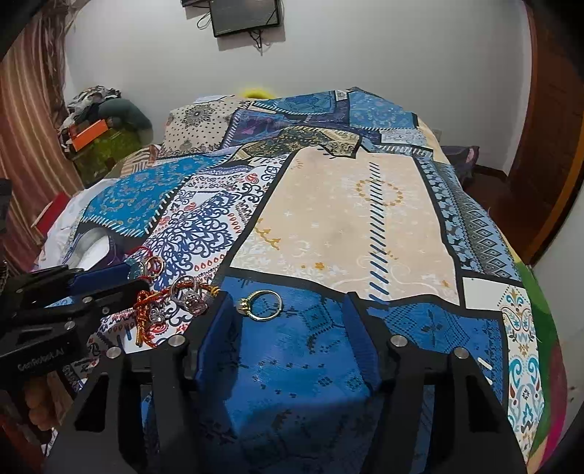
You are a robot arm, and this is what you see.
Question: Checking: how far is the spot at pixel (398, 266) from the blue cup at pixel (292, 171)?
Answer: not found

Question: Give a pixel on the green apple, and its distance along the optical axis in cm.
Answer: not visible

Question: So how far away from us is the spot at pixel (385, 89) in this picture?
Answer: 106.3 cm

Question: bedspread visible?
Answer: yes

